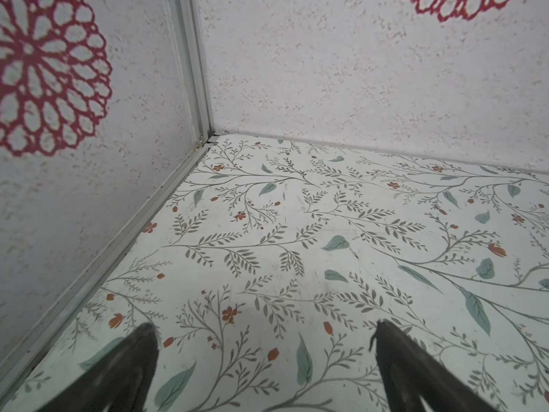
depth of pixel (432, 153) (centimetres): 42.7
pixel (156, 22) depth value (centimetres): 33.3
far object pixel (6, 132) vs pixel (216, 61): pixel (216, 61)
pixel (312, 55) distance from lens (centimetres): 37.4
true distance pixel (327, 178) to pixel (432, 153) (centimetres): 23.0
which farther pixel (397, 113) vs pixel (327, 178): pixel (397, 113)
